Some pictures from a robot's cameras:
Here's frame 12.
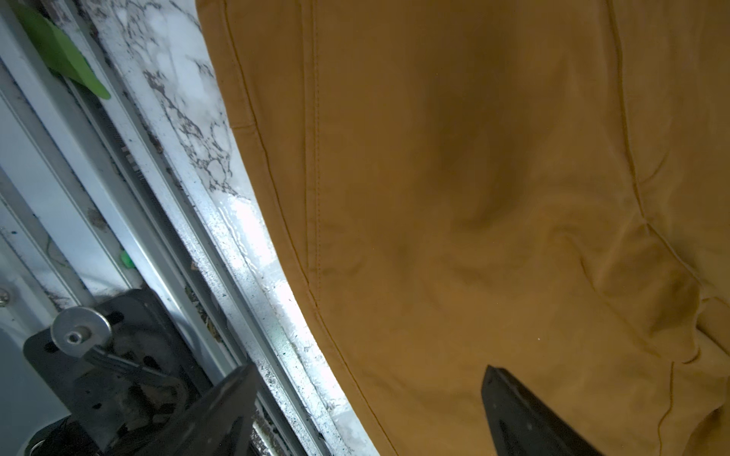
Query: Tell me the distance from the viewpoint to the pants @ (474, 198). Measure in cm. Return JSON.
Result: {"value_cm": 15.9}
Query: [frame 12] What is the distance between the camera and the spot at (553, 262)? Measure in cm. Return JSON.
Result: {"value_cm": 17.2}
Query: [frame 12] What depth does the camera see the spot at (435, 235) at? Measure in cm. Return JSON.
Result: {"value_cm": 16.3}
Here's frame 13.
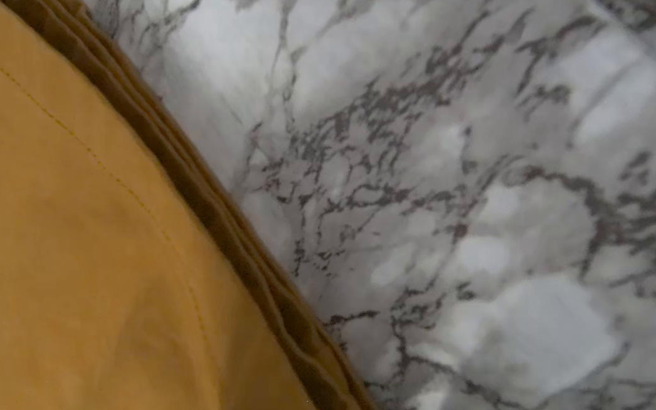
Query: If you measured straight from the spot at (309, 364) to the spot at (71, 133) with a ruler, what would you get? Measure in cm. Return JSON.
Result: {"value_cm": 8.9}
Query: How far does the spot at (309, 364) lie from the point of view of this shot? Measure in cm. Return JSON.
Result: {"value_cm": 9.4}
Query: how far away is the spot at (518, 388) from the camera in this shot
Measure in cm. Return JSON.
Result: {"value_cm": 8.5}
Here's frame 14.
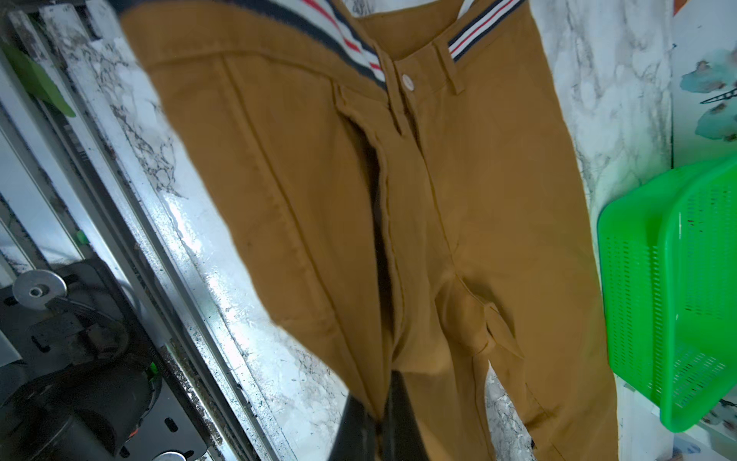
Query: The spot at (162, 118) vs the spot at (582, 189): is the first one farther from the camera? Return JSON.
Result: {"value": false}
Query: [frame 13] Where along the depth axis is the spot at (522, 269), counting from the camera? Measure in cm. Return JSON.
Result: {"value_cm": 8.2}
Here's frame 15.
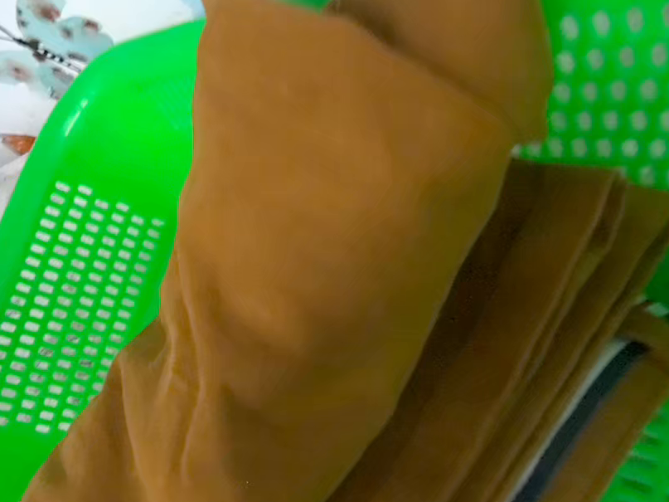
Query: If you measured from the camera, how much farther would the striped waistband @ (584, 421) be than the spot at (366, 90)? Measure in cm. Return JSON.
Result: {"value_cm": 3.5}
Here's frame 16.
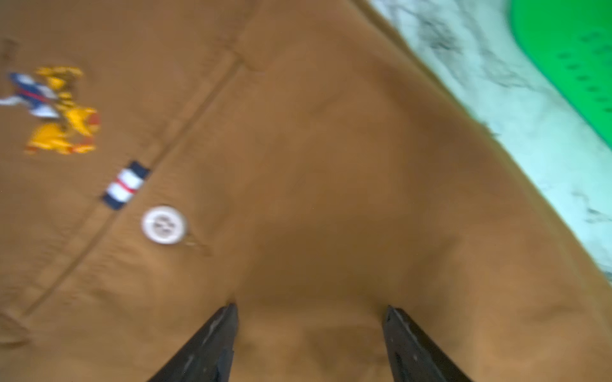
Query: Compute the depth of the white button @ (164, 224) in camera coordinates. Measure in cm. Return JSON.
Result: {"value_cm": 8.7}
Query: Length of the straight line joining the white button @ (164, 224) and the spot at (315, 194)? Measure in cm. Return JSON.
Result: {"value_cm": 6.3}
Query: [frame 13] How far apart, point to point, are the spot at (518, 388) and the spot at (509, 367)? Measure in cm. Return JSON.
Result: {"value_cm": 0.4}
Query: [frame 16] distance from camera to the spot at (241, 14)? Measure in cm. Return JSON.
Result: {"value_cm": 8.3}
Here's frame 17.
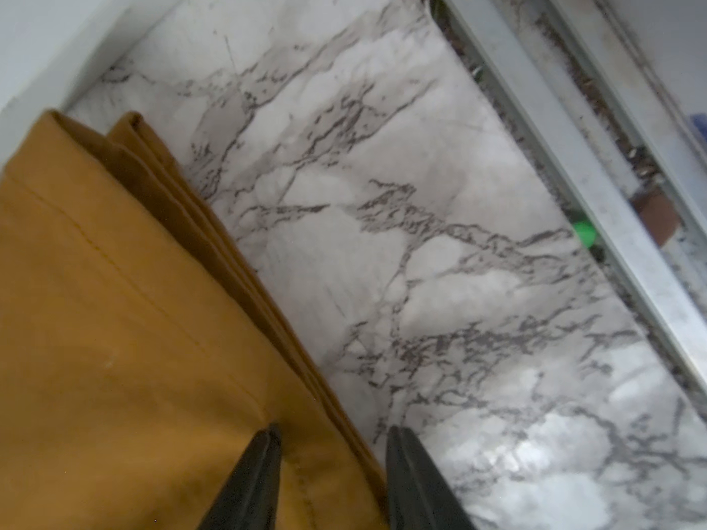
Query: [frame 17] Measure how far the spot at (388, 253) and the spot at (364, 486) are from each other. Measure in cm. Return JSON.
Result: {"value_cm": 6.5}
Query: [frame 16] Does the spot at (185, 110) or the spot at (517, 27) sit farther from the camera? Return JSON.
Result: {"value": "spot at (517, 27)"}
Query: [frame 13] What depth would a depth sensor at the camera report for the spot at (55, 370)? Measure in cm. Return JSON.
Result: {"value_cm": 15.0}
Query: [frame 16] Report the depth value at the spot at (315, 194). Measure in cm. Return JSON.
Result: {"value_cm": 9.4}
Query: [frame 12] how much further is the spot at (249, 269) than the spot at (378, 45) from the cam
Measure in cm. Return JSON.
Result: {"value_cm": 4.2}
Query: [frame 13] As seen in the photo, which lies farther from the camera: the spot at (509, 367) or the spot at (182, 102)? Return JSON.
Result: {"value": "spot at (182, 102)"}
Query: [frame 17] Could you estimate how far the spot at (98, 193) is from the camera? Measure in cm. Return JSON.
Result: {"value_cm": 9.0}
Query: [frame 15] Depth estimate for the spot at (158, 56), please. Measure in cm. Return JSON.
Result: {"value_cm": 23.8}
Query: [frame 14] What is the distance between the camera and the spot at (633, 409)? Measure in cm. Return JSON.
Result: {"value_cm": 52.2}
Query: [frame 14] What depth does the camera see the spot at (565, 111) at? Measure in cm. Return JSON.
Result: {"value_cm": 34.1}
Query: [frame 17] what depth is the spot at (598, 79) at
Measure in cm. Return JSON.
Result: {"value_cm": 9.4}
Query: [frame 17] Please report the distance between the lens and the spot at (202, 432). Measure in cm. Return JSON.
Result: {"value_cm": 10.5}
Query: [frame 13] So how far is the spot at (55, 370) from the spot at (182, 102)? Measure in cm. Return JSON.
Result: {"value_cm": 10.8}
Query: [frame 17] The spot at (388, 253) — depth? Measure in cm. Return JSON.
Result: {"value_cm": 10.3}
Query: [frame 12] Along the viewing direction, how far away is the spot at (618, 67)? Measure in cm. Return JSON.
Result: {"value_cm": 14.5}
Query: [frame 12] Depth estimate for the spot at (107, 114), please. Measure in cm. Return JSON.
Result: {"value_cm": 15.1}
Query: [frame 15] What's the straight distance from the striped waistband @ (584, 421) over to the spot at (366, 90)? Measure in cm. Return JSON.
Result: {"value_cm": 10.2}
